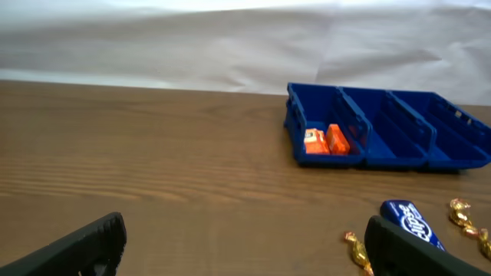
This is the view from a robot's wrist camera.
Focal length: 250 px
- The gold candy at [358, 251] — depth? [mm] Roughly is fine.
- 275mm
- How far is the blue tray at [408, 131] beyond where the jaws currently end, along the gripper axis? [mm] Roughly is fine.
- 320mm
- How much should the hand move up or down, in its own frame, to line up with the gold candy at [358, 251]? [mm] Roughly is fine.
- Down: 161mm
- Please report the left/right offset of the blue tray at [408, 131] from the gripper. [mm] Roughly is fine.
- Right: 260mm
- Looking at the image, is the gold candy at [358, 251] situated on the gripper's left or right?
- Right
